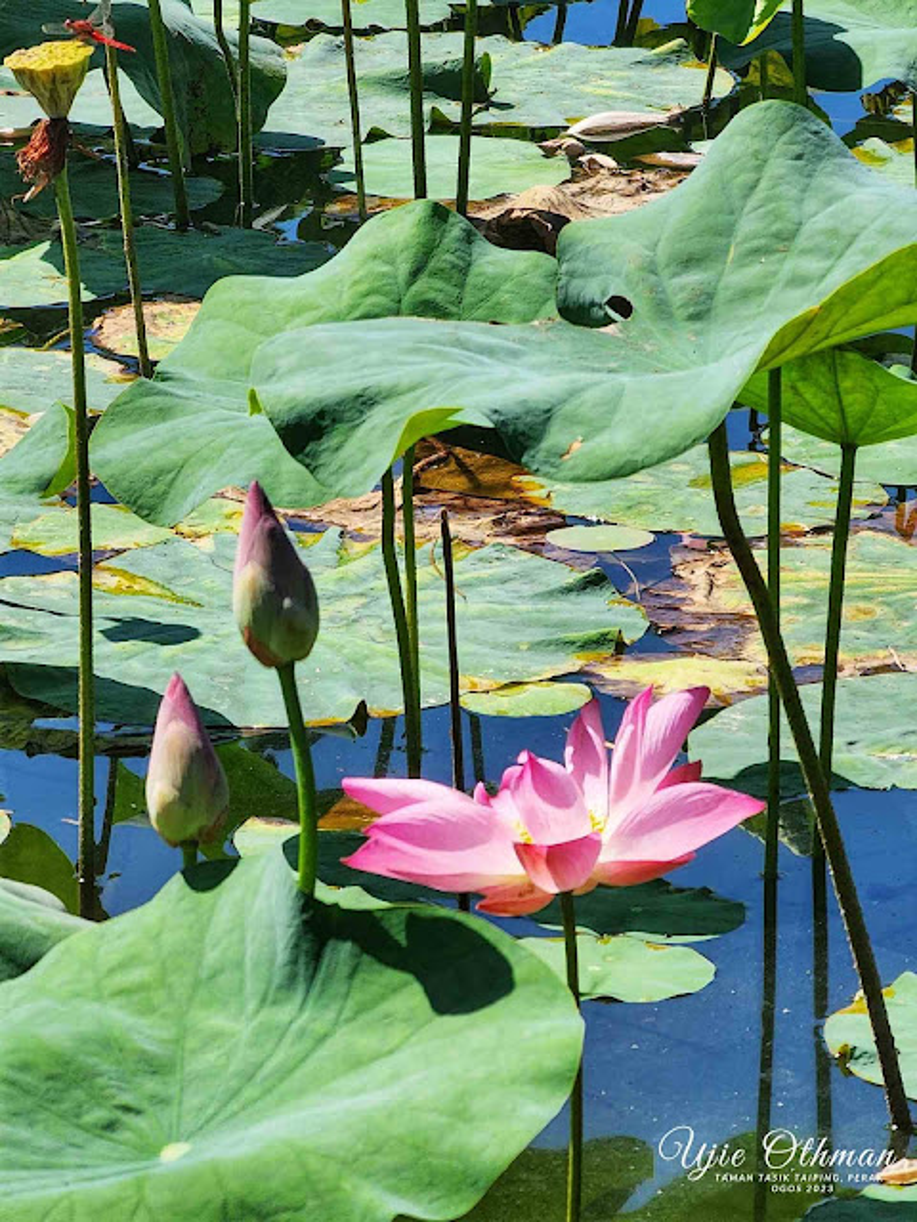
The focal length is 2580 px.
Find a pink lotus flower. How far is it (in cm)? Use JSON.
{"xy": [558, 814], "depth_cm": 135.5}
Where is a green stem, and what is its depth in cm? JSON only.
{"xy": [83, 556], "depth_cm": 171.8}
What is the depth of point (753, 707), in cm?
205.3
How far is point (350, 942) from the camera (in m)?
1.328
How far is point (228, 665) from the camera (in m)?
2.104
